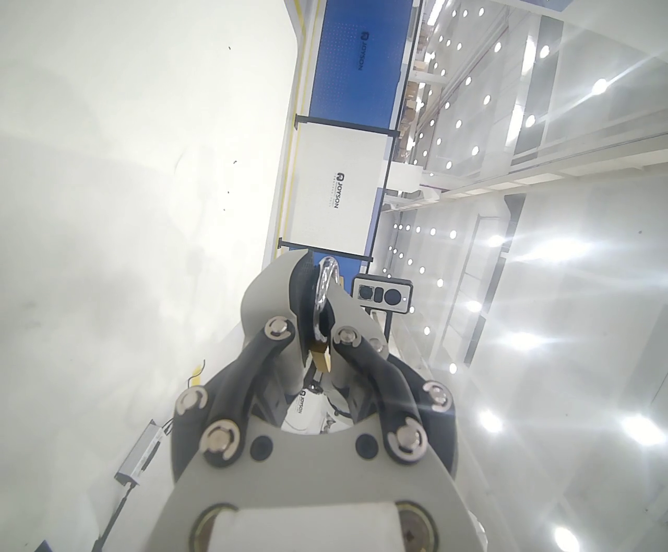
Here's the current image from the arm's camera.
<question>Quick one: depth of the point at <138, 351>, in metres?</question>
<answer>roughly 0.25m</answer>
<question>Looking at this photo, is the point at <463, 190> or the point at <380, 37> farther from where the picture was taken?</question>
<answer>the point at <463, 190></answer>
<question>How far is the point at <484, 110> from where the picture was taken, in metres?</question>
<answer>roughly 4.65m</answer>
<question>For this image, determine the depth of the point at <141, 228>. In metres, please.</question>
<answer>roughly 0.22m</answer>
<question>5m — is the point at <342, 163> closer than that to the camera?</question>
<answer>yes</answer>
